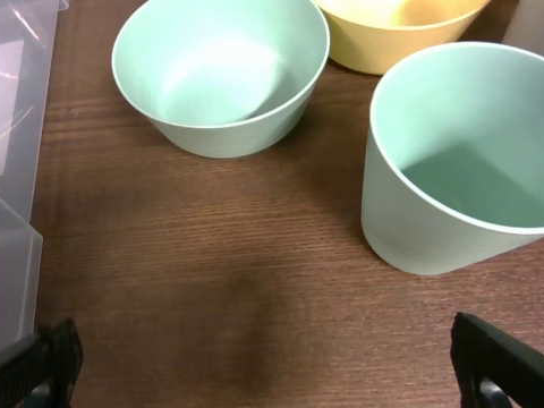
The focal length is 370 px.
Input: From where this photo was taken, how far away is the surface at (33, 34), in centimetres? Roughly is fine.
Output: about 25 centimetres
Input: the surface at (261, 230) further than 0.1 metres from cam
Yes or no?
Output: yes
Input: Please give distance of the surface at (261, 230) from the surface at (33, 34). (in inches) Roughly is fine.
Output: about 9 inches
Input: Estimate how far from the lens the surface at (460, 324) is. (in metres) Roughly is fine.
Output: about 0.09 metres
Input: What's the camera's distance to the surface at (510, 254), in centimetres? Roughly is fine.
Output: about 19 centimetres
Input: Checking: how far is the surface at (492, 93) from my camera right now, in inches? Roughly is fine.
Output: about 6 inches
